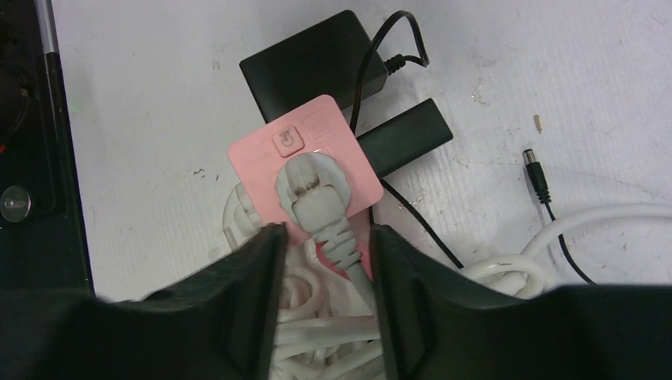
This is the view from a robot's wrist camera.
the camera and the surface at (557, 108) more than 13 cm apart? yep
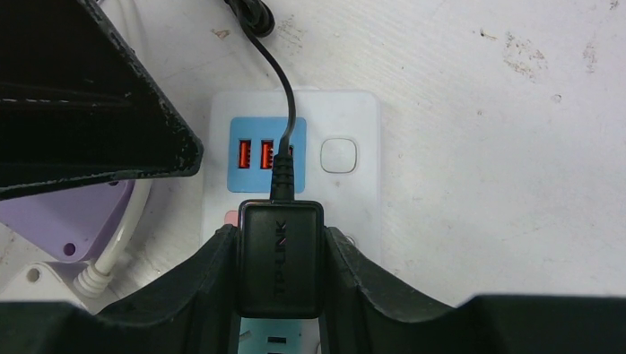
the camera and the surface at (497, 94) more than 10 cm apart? yep
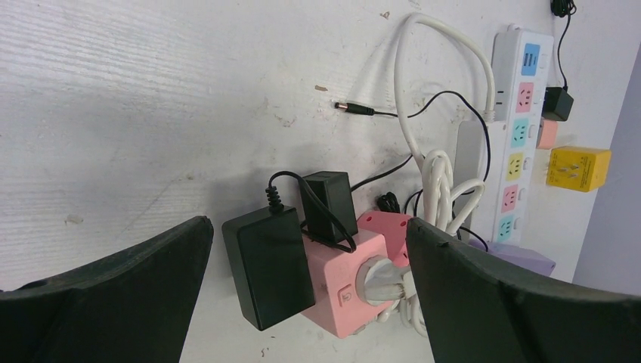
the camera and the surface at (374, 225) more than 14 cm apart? yep
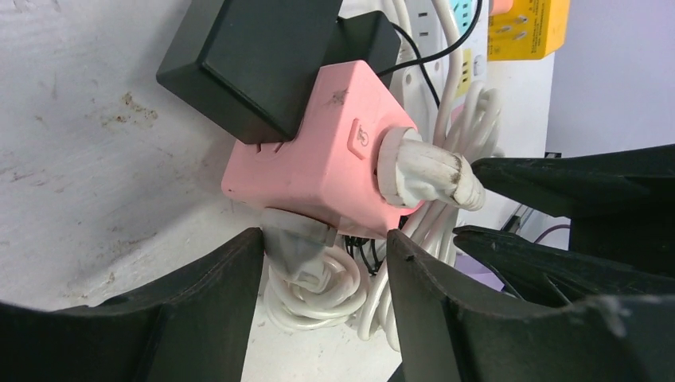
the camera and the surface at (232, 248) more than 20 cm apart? nope
